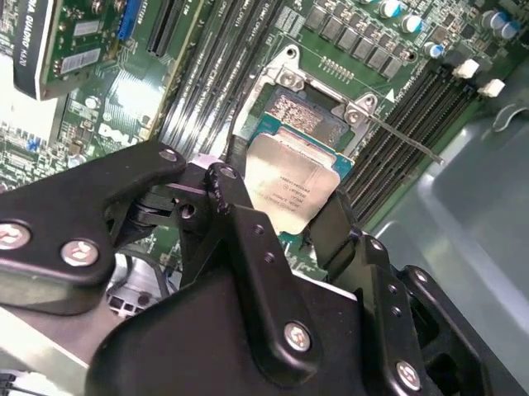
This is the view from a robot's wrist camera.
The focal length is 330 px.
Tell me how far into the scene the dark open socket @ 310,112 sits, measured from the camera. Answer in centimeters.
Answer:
Approximately 20.1 cm.
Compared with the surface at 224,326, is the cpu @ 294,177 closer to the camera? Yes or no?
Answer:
No.
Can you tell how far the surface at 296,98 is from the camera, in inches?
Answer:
Approximately 7.8 in.
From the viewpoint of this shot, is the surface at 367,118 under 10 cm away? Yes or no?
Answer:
No.
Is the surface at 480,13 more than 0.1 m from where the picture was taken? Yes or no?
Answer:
Yes.
